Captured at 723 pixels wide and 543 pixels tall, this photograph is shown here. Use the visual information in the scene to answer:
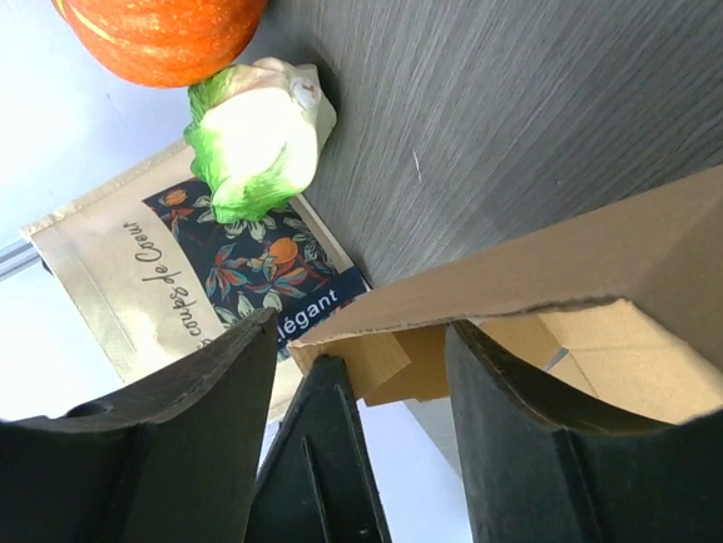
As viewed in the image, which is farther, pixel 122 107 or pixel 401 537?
pixel 401 537

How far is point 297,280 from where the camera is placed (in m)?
0.508

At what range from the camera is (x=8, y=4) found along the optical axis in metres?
0.433

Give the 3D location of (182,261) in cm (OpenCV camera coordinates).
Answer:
(-17.0, -1.0, 46.6)

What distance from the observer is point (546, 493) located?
0.220ft

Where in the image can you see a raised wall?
[618,250]

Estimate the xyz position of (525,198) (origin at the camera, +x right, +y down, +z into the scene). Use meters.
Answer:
(0.089, -0.039, 0.263)

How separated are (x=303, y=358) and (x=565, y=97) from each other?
0.160m

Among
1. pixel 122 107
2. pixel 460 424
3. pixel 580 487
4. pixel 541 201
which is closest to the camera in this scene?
pixel 580 487

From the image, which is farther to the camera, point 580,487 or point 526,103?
point 526,103

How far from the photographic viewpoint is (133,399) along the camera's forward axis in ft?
0.270

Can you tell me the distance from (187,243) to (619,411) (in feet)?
1.472

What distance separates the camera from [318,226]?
546 mm

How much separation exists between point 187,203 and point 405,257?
0.750 feet

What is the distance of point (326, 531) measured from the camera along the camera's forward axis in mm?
196

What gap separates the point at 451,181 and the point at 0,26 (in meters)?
0.439

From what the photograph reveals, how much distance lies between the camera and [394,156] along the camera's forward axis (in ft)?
1.143

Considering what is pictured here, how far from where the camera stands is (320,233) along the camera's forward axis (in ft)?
1.779
